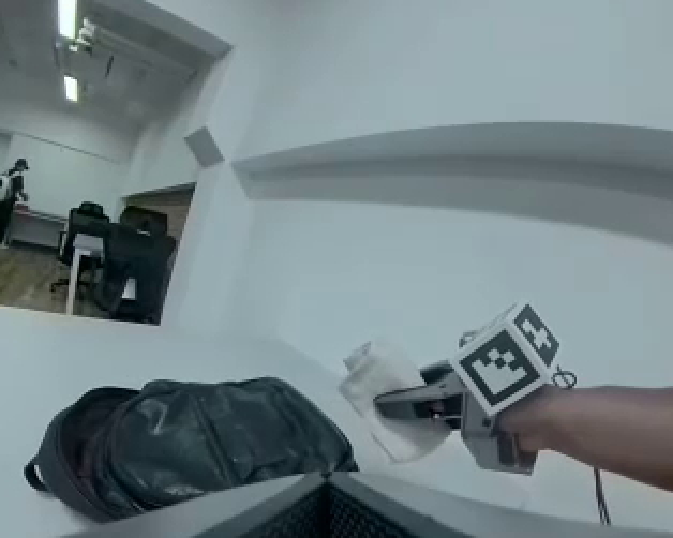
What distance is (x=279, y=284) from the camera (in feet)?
4.442

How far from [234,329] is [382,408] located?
1.340m

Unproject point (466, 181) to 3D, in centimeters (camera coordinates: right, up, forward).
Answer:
(35.6, 24.8, 86.6)

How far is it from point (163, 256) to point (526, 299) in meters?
2.227

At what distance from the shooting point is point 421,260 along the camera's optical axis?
907 mm

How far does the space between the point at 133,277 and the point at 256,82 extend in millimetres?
1529

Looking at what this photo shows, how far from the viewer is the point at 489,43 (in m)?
0.720

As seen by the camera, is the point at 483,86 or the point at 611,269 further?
the point at 483,86

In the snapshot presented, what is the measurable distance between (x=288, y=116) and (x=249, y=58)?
0.685 meters

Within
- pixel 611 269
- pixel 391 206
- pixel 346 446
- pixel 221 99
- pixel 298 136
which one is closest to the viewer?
pixel 346 446

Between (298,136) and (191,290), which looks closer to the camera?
(298,136)

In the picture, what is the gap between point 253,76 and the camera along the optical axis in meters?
1.669

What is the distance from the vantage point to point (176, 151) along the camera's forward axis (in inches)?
113.80

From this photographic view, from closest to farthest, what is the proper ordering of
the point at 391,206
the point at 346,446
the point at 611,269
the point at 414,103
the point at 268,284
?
1. the point at 346,446
2. the point at 611,269
3. the point at 414,103
4. the point at 391,206
5. the point at 268,284

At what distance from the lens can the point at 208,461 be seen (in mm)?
304

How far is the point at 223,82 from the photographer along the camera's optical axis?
1.579 meters

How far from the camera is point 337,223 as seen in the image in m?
1.185

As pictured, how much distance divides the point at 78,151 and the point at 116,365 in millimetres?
5754

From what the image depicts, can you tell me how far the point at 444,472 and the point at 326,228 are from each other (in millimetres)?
912

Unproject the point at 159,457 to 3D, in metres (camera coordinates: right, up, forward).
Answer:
(-0.201, -0.209, 0.294)

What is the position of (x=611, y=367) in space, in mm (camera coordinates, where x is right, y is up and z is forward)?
(558, -177, 522)

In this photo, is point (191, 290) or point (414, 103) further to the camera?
point (191, 290)

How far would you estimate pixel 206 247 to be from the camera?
1.634 metres
